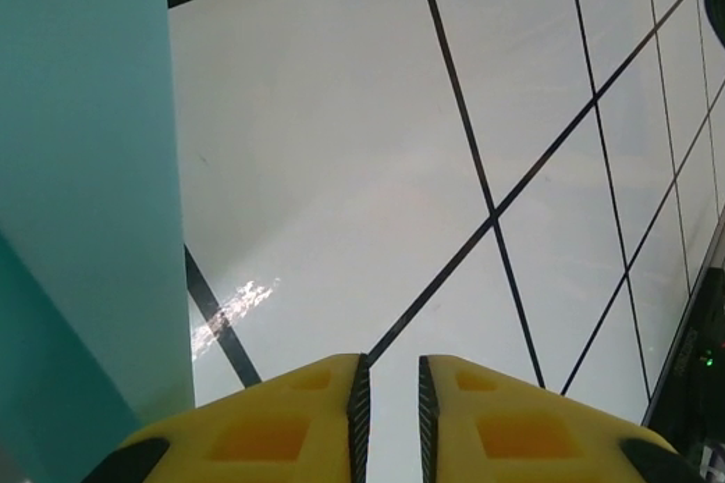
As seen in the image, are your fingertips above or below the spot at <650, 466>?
above
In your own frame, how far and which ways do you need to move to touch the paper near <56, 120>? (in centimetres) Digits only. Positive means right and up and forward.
-5.6, 4.1, 1.6
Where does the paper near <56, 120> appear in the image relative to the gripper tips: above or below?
above
